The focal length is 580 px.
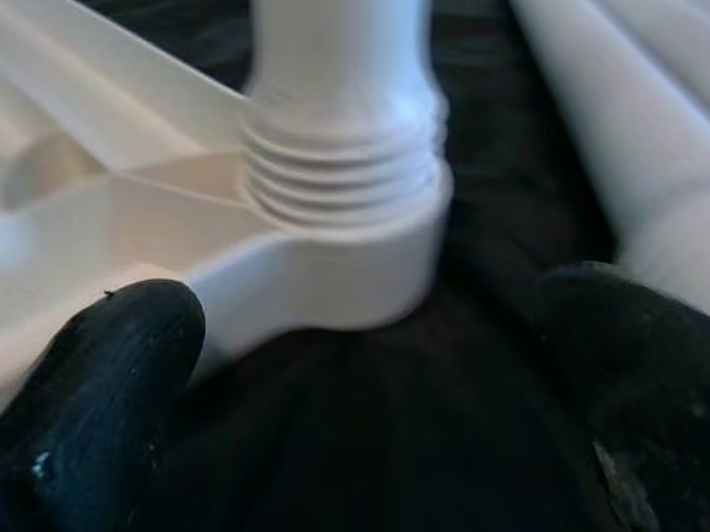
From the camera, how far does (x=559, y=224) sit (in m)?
0.17

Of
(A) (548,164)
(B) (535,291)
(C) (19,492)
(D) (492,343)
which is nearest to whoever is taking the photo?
(C) (19,492)

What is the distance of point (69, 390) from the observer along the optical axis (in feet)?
0.21

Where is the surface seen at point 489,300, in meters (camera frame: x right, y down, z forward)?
(0.034, 0.009, 0.151)

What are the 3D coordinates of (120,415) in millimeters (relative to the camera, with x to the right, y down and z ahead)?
(-28, 18, 69)

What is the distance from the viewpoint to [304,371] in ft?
0.45

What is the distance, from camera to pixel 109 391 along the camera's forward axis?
2.68 inches

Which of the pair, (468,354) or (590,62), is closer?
(468,354)

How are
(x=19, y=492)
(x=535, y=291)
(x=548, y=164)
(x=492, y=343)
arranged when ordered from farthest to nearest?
(x=548, y=164) > (x=492, y=343) > (x=535, y=291) > (x=19, y=492)

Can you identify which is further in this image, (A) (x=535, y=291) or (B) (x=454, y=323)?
(B) (x=454, y=323)

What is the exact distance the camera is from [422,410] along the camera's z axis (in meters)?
0.13

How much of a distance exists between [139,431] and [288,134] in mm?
79

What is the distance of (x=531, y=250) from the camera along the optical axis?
0.16 metres

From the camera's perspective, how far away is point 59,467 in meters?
0.06

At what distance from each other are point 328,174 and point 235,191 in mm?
41

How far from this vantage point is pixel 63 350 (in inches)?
2.81

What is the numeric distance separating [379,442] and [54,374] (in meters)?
0.07

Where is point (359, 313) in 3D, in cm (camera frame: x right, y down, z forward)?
(0.1, 1.2, 15.0)

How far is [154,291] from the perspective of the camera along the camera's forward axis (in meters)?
0.09

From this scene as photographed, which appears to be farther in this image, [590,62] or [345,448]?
[590,62]

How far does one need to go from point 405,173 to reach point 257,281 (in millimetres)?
44

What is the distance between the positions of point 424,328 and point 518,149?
9.7 cm

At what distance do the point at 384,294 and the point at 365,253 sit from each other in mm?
14
